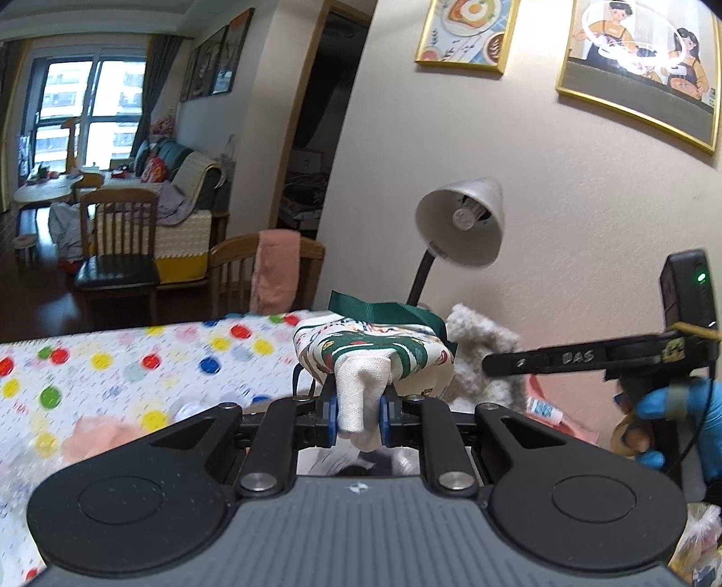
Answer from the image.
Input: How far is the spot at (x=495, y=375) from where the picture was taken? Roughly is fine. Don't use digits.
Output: twenty-four centimetres
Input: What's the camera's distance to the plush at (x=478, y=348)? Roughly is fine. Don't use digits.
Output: twenty-seven centimetres
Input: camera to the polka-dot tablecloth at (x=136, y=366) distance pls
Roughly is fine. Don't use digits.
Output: forty-eight centimetres
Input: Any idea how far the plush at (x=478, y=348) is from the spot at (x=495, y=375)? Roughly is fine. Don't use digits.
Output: three centimetres
